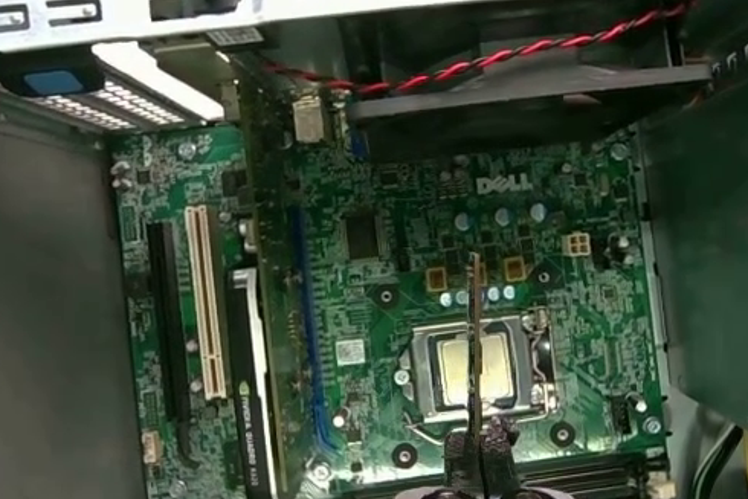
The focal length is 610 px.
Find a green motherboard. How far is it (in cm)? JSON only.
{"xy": [351, 247], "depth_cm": 28.3}
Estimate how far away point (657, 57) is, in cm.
15.0
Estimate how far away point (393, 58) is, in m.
0.147
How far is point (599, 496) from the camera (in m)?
0.281
